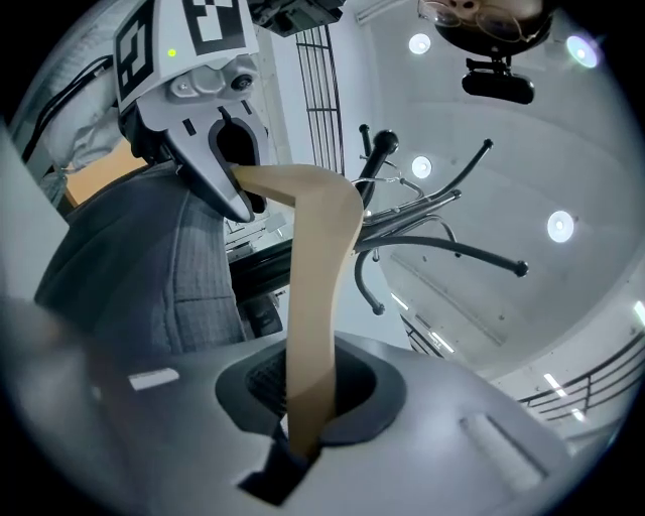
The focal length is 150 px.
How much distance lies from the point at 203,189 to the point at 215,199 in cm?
1.3

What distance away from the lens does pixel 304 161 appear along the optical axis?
335.1 centimetres

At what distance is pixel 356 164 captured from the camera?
13.023ft

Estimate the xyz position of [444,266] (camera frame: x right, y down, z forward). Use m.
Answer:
(3.988, 0.336, 4.080)

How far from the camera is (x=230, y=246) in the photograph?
283.5 cm

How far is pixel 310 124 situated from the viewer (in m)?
2.779

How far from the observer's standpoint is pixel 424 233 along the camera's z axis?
172.65 inches

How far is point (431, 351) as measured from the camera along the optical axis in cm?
325.7

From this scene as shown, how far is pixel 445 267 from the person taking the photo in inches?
159.68

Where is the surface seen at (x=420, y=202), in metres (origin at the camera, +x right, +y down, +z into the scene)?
(0.195, -0.105, 0.256)

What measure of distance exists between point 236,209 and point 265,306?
0.971 metres

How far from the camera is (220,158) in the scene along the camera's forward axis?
97 millimetres

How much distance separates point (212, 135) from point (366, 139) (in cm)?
31.0

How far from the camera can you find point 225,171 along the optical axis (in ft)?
0.345

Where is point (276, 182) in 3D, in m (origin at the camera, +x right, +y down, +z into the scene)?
(-0.036, -0.060, 0.116)

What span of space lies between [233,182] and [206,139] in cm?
4.3
